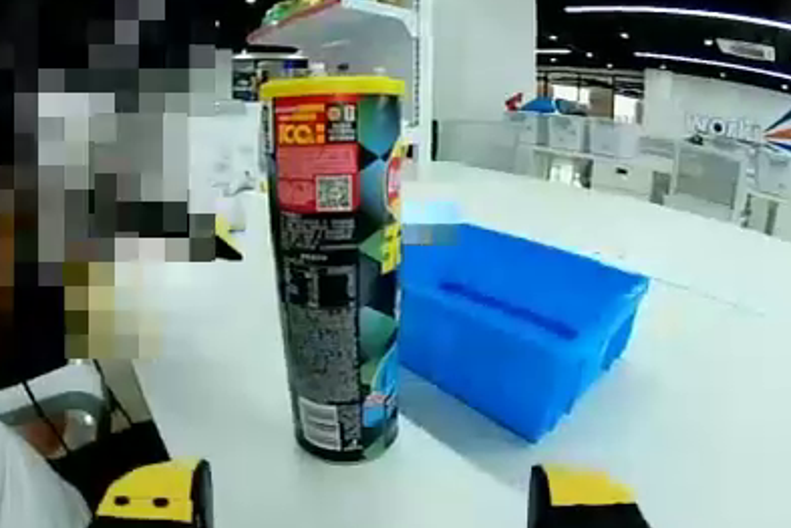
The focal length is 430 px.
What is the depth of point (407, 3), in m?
1.203
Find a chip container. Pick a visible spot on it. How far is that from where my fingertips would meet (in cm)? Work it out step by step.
Where the fingertips would meet: at (415, 438), depth ≈ 12.8 cm
Chip container: at (337, 269), depth ≈ 18.8 cm
Forward = object depth − fingertip depth = 18.8 − 12.8 = 6.0 cm
Right of the fingertips ≈ -3.0 cm
Down from the fingertips ≈ -5.3 cm
Straight-line distance = √(forward² + right² + down²) = √(6.0² + (-3.0)² + (-5.3)²) = 8.5 cm
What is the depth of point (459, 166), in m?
1.435
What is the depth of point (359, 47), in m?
1.387
